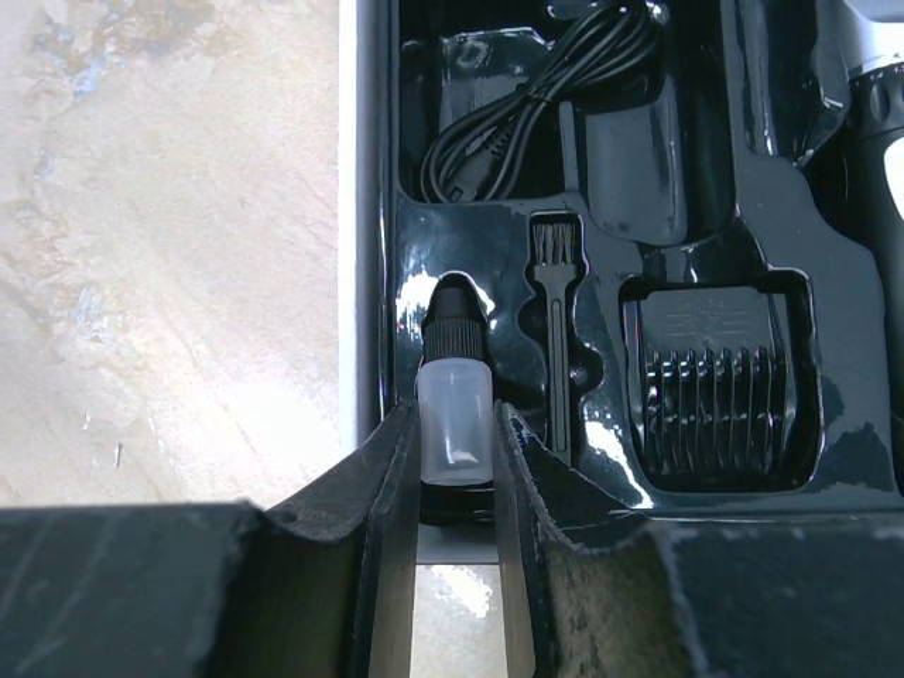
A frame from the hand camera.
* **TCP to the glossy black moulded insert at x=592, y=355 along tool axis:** 0.02 metres.
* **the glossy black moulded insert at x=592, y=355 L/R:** Right.
